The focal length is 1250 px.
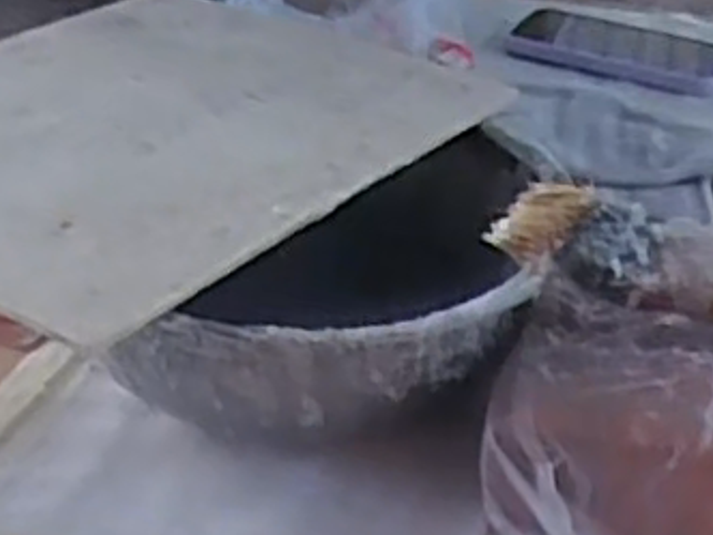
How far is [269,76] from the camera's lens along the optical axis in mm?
611

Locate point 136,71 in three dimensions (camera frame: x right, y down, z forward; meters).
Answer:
(-0.107, -0.096, 0.614)

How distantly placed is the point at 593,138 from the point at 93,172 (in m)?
0.30

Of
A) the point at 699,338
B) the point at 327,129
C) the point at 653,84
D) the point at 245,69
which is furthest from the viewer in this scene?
the point at 653,84

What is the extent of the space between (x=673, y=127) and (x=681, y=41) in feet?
0.64

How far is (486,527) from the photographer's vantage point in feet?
1.49

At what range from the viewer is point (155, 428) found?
502 millimetres

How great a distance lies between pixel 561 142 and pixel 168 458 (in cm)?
30.4

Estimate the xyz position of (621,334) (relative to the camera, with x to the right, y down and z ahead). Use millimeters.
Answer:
(99, 25, 466)

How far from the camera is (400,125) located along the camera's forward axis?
1.863 ft

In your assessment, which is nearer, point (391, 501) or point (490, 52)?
point (391, 501)

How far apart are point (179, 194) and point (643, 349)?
0.19 m

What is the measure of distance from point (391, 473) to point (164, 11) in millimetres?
334

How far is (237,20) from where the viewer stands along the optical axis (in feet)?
2.21

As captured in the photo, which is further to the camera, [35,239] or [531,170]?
[531,170]

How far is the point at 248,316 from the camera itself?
1.427 ft

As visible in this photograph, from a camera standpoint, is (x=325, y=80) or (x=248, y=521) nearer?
(x=248, y=521)

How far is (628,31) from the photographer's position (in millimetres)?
891

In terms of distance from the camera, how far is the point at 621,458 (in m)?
0.42

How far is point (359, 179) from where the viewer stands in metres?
0.52

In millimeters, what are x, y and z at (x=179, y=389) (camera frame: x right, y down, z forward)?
(-64, 44, 465)

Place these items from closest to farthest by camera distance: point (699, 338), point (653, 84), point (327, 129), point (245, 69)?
point (699, 338), point (327, 129), point (245, 69), point (653, 84)

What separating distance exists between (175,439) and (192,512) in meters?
0.04
